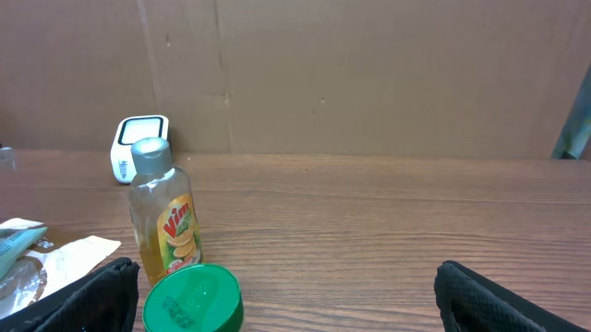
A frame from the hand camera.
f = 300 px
**Question:** Which edge of the green ribbed lid, right or left as the camera sees it, should a person grab to hold it at the end farthest from the gripper?
**Answer:** left

**Question:** To crop the bottle at (x=161, y=197) out of the photo while keeping the green ribbed lid, which edge should you trim from: top or bottom?
**Answer:** top

**Question:** To back off from the green ribbed lid, should the gripper head left or right in the camera's view?
**Answer:** right

**Question:** Would the bottle at (x=161, y=197) mostly fit inside a crop of the image's right half?
**Answer:** no

**Question:** I want to add a text label beside the bottle at (x=161, y=197) on its side away from the gripper. Should it go to the left or right of the bottle at (x=161, y=197)?
**Answer:** left

**Question:** If a waterline drawn on the image rose steadily from its bottom edge, which of the green ribbed lid or the bottle at (x=161, y=197) would it reach first?
**Answer:** the green ribbed lid

